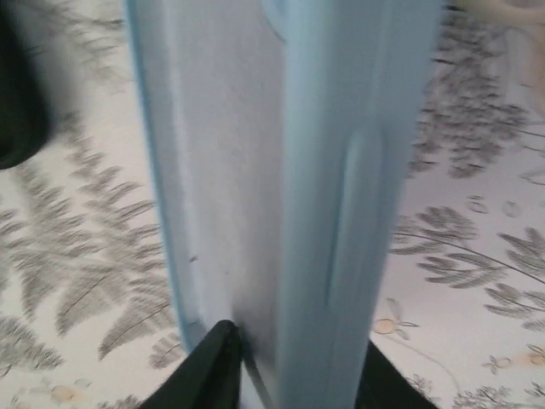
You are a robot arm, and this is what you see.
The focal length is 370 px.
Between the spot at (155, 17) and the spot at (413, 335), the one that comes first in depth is the spot at (155, 17).
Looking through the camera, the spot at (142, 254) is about 12.1 centimetres away.
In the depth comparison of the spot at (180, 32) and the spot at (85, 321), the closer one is the spot at (180, 32).
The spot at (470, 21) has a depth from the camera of 8.2 centimetres.
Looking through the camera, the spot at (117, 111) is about 9.7 centimetres away.
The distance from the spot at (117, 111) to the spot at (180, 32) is 2.8 centimetres.
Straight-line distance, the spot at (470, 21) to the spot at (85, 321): 15.5 centimetres.
